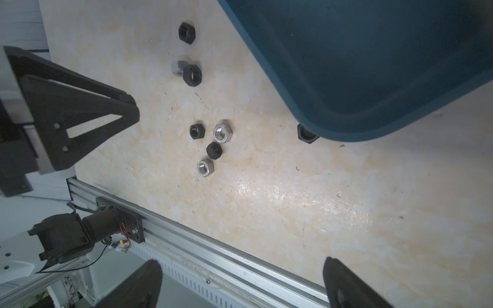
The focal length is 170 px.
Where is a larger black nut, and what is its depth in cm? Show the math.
Position in the image: (192, 73)
Opposite edges: (182, 75), (201, 75)
Span in pixels = 201 - 182 = 19 px
Real span ~ 2.5 cm
Distance from the camera = focal length * real span / span in pixels = 170 * 2.5 / 19 = 22.4 cm
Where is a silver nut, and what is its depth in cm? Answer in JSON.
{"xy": [223, 132], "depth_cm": 24.5}
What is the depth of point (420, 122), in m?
0.15
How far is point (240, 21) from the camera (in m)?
0.14
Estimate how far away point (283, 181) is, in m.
0.22
